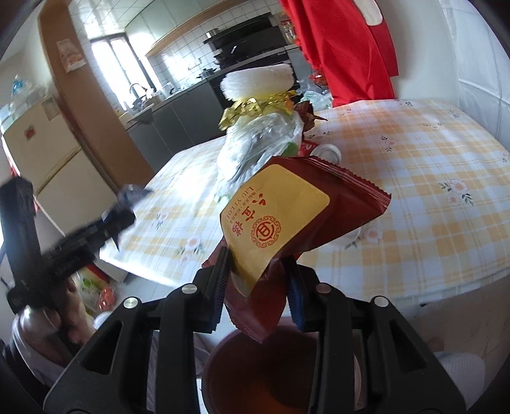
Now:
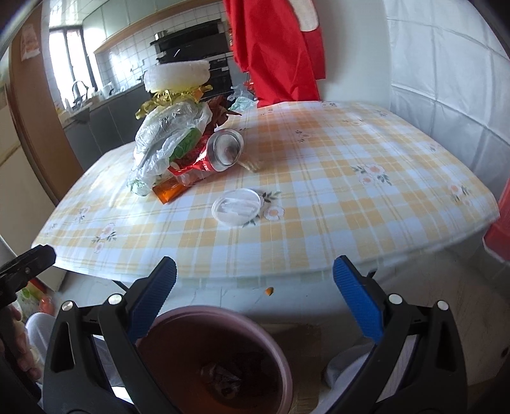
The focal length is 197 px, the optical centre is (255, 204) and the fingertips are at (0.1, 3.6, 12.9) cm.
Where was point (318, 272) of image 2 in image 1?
[410, 298]
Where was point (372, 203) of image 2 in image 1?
[458, 227]
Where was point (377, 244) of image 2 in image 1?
[459, 273]
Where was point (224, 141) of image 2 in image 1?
[326, 158]
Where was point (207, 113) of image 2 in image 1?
[300, 124]
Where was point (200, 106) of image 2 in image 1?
[292, 117]
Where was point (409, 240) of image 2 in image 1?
[484, 268]
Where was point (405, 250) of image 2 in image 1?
[479, 277]
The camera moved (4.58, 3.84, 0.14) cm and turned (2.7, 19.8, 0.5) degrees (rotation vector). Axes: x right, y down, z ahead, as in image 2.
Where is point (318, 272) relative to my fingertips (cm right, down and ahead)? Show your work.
Match in image 1: (410, 298)
Lens distortion: too large to triangulate
Estimated depth ≈ 18.3 cm
Right of the camera ≈ 6.3 cm
Down from the camera ≈ 6.9 cm
From the fingertips = (right, down, depth) − fingertips = (6.3, 6.9, 18.3) − (0.1, 3.6, 12.9) = (6.2, 3.3, 5.4) cm
Between the fingers? no
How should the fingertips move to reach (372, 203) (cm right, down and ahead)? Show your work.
Match in image 1: (458, 227)
Lens distortion: too large to triangulate
Estimated depth ≈ 23.2 cm
Right of the camera ≈ 15.8 cm
Down from the camera ≈ -0.1 cm
From the fingertips = (right, down, depth) − fingertips = (15.8, -0.1, 23.2) − (0.1, 3.6, 12.9) = (15.7, -3.7, 10.3) cm
Between the fingers? no
